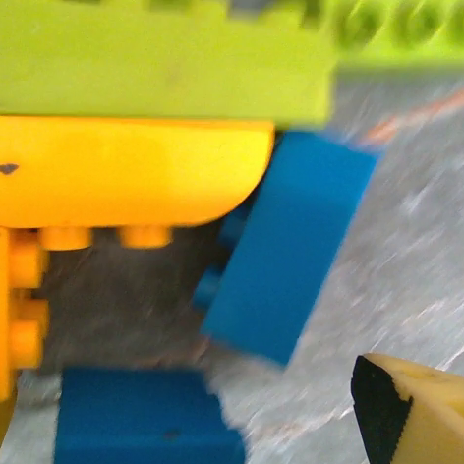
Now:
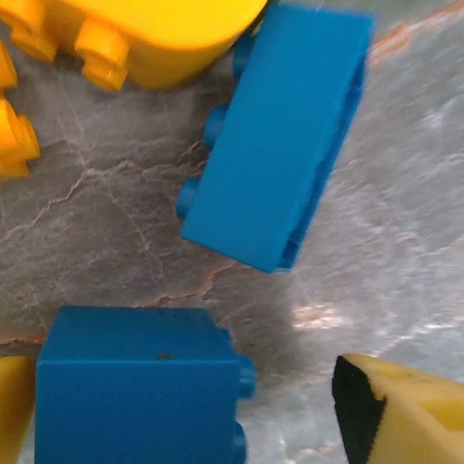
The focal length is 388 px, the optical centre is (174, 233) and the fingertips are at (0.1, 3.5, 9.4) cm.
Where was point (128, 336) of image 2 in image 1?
[134, 405]
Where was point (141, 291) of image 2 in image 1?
[141, 353]
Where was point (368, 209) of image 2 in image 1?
[351, 281]
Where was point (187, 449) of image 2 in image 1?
out of view
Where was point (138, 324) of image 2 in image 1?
[139, 393]
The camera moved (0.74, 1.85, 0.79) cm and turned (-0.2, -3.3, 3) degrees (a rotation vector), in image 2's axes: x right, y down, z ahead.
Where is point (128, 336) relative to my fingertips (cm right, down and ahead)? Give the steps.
Same point in image 1: (134, 405)
Lens distortion: small
Without the rotation = (134, 405) rotated by (0.2, 3.3, -3) degrees = (165, 404)
Parallax in y = 404 - 336 = 68 px
Pixels from centre = 404 - 233 = 171 px
Depth = (focal length · move down - pixels from centre · move ahead) / parallax = (388 · 1.85 - 171 · 0.79) / 68 = (717.8 - 135.09) / 68 = 582.71 / 68 = 8.6 cm
Right of the camera = (x - centre x) · depth / focal length = (128 - 174) · 8.6 / 388 = -1.0 cm
Down from the camera = (y - centre y) · depth / focal length = (336 - 233) · 8.6 / 388 = 2.3 cm
From the fingertips = (right, down, depth) - fingertips = (-1.0, 2.3, 8.6) - (0.1, 3.5, 9.4) = (-1.1, -1.2, -0.8) cm
Between the fingers? maybe
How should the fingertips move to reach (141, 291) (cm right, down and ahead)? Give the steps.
Same point in image 1: (141, 353)
Lens distortion: small
Without the rotation = (141, 353) rotated by (0.2, 3.3, -3) degrees = (170, 352)
Parallax in y = 352 - 291 = 61 px
Pixels from centre = 352 - 233 = 119 px
Depth = (focal length · move down - pixels from centre · move ahead) / parallax = (388 · 1.85 - 119 · 0.79) / 61 = (717.8 - 94.01) / 61 = 623.79 / 61 = 10.2 cm
Right of the camera = (x - centre x) · depth / focal length = (141 - 174) · 10.2 / 388 = -0.9 cm
Down from the camera = (y - centre y) · depth / focal length = (291 - 233) · 10.2 / 388 = 1.5 cm
From the fingertips = (right, down, depth) - fingertips = (-0.9, 1.5, 10.2) - (0.1, 3.5, 9.4) = (-1.0, -2.0, 0.8) cm
Between the fingers? no
